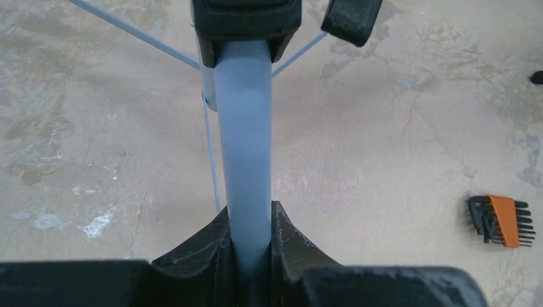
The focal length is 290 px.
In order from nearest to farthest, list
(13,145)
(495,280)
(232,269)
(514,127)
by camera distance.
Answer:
(232,269) < (13,145) < (495,280) < (514,127)

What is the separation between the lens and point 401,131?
0.288 metres

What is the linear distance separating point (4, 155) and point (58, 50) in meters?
0.094

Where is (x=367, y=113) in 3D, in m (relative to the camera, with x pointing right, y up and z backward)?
(0.094, 0.038, -0.284)

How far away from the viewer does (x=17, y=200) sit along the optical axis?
0.223 m

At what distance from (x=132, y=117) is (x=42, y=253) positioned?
0.409ft

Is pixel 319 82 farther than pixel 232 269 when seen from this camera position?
Yes

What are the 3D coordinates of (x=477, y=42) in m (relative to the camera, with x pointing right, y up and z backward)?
(0.226, 0.121, -0.317)

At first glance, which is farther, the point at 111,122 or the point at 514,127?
the point at 514,127

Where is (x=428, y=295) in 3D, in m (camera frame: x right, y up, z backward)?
(0.017, -0.015, -0.031)

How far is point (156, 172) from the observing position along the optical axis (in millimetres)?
244

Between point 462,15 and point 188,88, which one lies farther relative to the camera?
point 462,15

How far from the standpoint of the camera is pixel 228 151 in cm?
7.6

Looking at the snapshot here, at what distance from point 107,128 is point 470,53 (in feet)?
1.219

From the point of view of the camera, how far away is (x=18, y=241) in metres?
0.220

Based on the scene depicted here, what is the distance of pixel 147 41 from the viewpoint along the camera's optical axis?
0.255 metres

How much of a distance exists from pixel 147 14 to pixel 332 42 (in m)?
0.173

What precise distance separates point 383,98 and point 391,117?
0.068 ft

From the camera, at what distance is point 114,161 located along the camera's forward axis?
0.783 feet

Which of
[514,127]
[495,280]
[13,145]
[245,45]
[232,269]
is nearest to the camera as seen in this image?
[245,45]

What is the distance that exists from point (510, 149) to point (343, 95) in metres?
0.196

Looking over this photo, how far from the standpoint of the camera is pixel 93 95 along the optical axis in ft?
0.794

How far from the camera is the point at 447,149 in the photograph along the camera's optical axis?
29.5 centimetres
